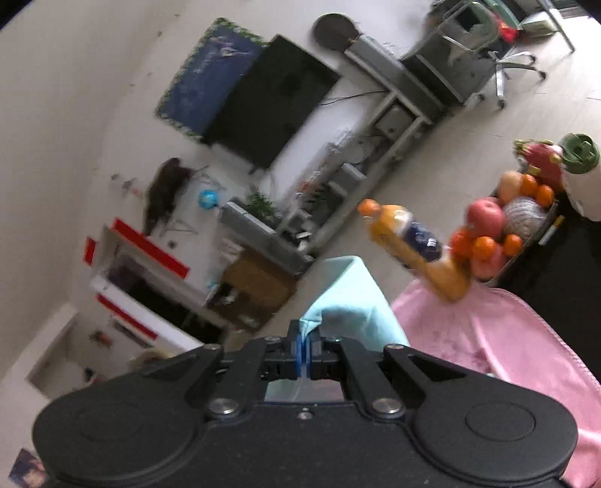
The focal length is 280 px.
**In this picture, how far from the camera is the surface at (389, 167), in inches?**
Approximately 87.4 in.

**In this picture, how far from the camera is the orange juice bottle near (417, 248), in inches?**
Approximately 18.1 in.

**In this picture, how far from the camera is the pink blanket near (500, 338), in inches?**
Approximately 14.9 in.

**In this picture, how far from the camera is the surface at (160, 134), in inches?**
Approximately 84.6 in.

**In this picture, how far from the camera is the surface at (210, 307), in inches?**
Approximately 104.2 in.

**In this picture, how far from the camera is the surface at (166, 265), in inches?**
Approximately 110.1 in.

